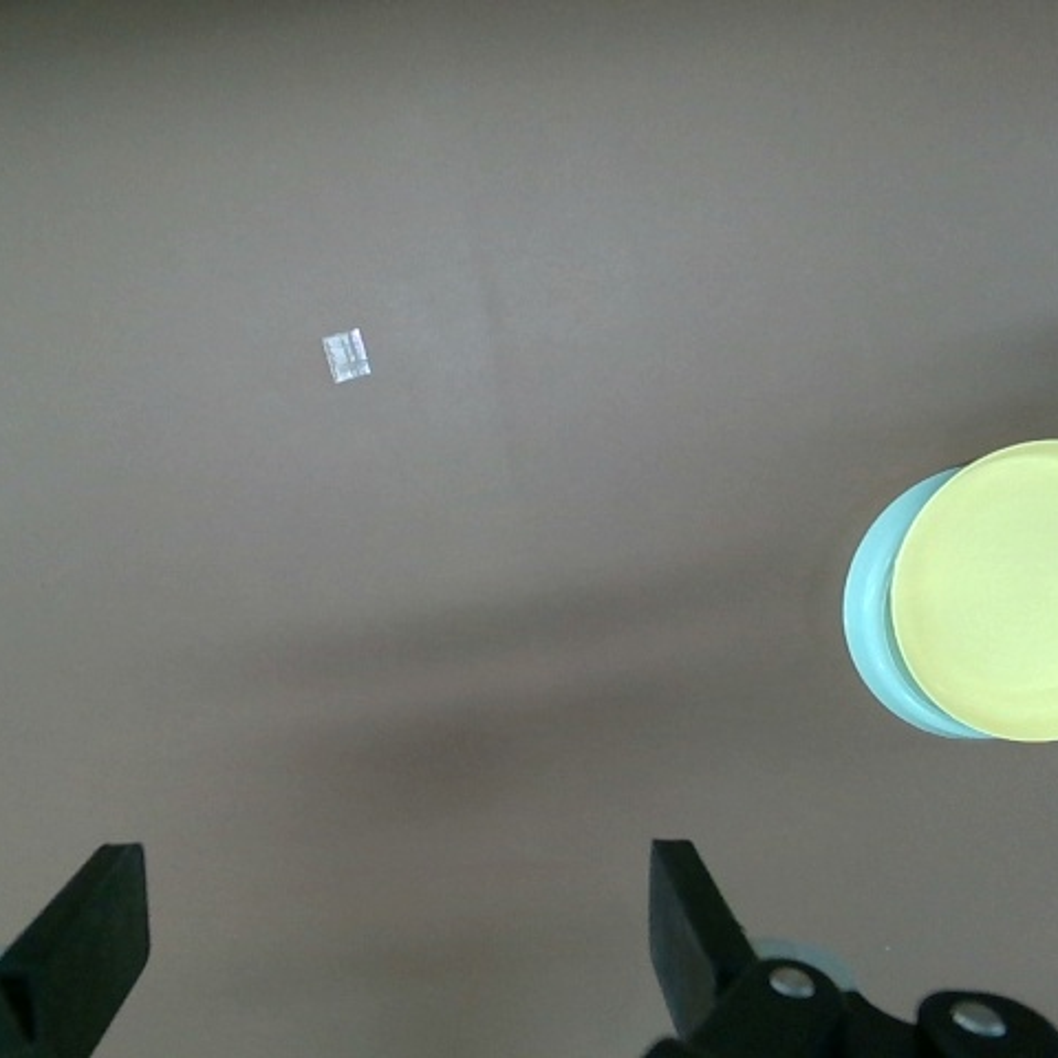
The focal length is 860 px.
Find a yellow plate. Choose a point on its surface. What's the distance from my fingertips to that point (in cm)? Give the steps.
Where the fingertips would meet: at (398, 861), depth ≈ 16.4 cm
Yellow plate: at (1021, 583), depth ≈ 48.7 cm
Forward = object depth − fingertip depth = 48.7 − 16.4 = 32.3 cm
Right of the fingertips ≈ 33.7 cm
Down from the fingertips ≈ -3.7 cm
Distance = √(forward² + right² + down²) = √(32.3² + 33.7² + (-3.7)²) = 46.8 cm
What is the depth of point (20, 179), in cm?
52.3
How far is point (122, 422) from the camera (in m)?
0.542
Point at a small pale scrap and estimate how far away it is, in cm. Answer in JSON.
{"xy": [344, 347], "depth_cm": 53.2}
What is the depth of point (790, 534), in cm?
54.3
